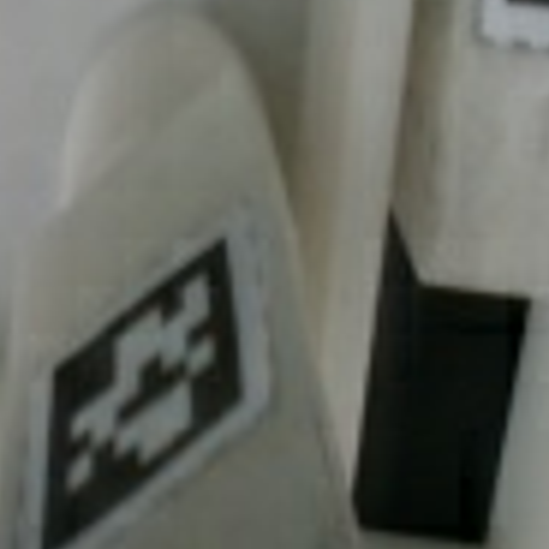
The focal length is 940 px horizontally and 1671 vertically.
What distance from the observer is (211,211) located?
101mm

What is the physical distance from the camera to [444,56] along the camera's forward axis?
0.12 meters

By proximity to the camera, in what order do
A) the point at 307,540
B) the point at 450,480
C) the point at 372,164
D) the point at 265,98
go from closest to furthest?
the point at 307,540 < the point at 372,164 < the point at 265,98 < the point at 450,480

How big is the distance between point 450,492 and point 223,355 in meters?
0.10

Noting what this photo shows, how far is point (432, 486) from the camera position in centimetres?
17.1

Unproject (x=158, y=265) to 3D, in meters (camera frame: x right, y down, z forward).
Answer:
(-0.012, -0.001, 0.099)

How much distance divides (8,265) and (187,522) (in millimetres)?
79

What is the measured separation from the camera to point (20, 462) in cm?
9.0

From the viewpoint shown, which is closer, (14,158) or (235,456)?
(235,456)

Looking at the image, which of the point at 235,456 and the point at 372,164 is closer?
the point at 235,456

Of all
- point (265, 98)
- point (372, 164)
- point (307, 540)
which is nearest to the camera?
point (307, 540)

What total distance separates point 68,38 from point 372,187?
0.155ft

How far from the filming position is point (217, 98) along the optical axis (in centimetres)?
11.5

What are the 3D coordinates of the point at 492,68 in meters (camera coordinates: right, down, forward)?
(0.026, -0.014, 0.122)

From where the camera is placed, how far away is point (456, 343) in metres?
0.17

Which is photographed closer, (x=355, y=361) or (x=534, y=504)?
(x=355, y=361)

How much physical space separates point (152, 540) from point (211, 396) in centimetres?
1.1

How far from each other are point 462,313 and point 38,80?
0.241ft

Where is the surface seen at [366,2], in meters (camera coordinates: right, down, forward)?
(0.011, -0.018, 0.116)

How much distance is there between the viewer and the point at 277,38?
5.62 inches

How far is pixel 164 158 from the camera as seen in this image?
0.11 m

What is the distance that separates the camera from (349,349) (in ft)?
0.42

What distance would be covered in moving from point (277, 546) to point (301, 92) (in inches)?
3.08
